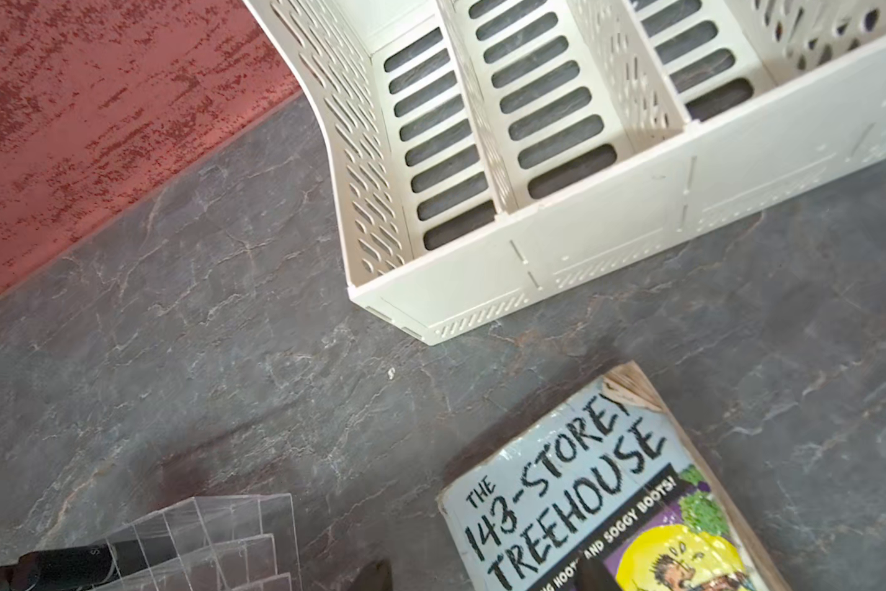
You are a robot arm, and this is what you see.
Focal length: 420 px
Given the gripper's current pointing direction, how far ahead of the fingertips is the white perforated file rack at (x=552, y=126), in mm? 252 mm
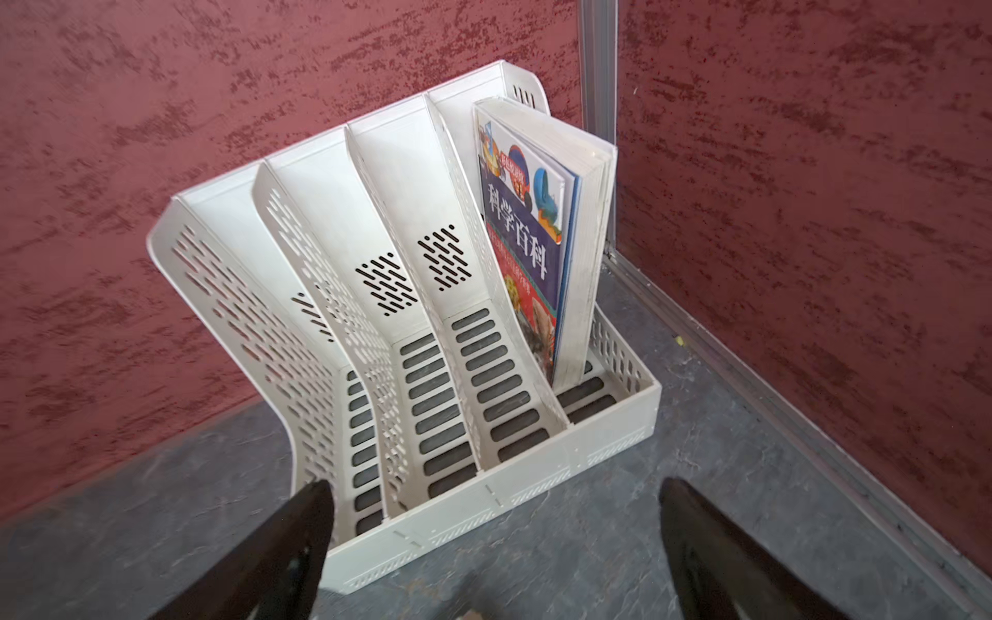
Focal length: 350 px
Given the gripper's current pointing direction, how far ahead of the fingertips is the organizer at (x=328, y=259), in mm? 294 mm
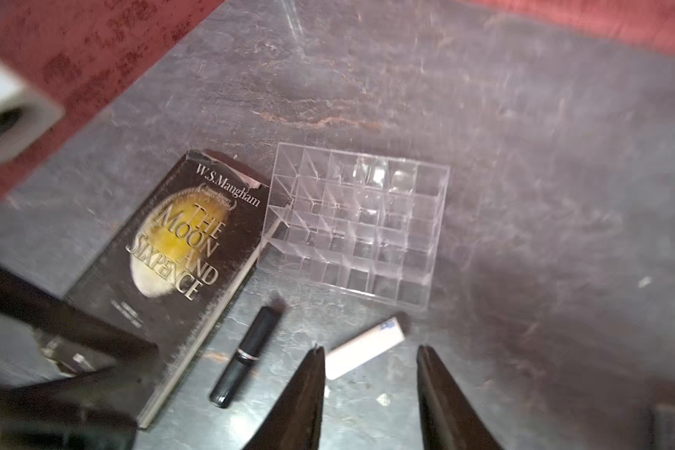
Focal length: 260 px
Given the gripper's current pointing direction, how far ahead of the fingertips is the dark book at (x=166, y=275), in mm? 133 mm
